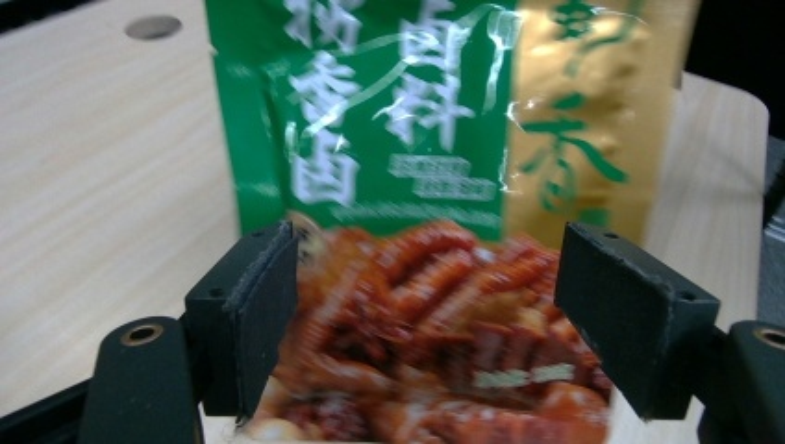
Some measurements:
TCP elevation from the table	10.6 cm.
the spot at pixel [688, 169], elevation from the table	0.0 cm.
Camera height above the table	20.0 cm.
